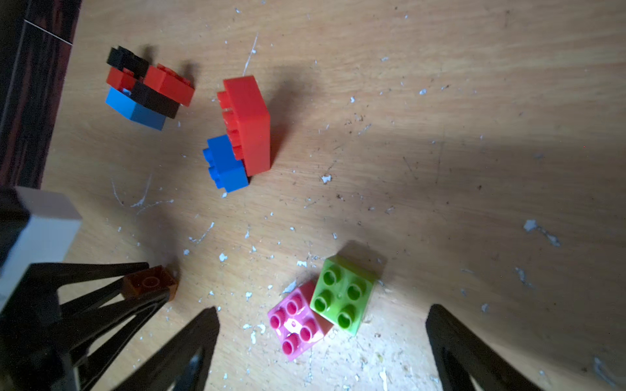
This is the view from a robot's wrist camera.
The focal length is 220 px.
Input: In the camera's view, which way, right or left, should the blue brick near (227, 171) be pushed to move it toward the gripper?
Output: right
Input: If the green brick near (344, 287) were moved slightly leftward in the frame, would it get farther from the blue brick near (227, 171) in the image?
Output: no
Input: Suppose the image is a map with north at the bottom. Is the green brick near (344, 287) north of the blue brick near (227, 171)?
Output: yes
